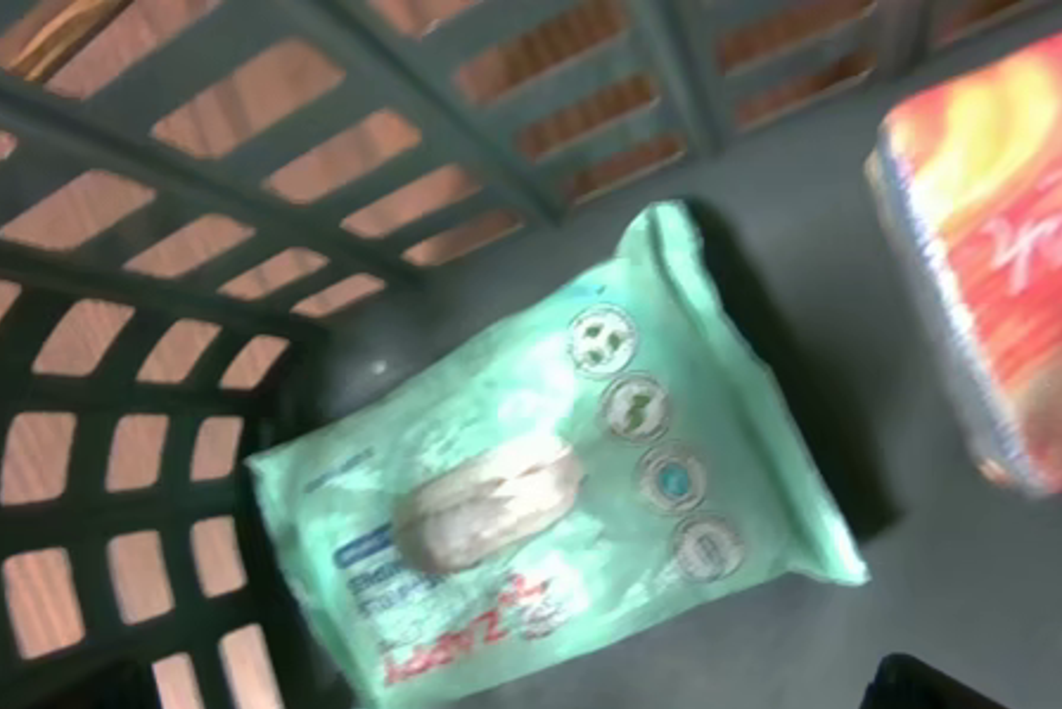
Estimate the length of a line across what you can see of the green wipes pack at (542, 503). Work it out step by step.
Real size ≈ 11.8 cm
Edge pixels: (311, 623), (773, 385)
Apparent size = √((773 - 311)² + (623 - 385)²) = 520 px
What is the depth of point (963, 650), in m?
0.156
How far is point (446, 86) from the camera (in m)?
0.112
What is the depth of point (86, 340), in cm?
14.7
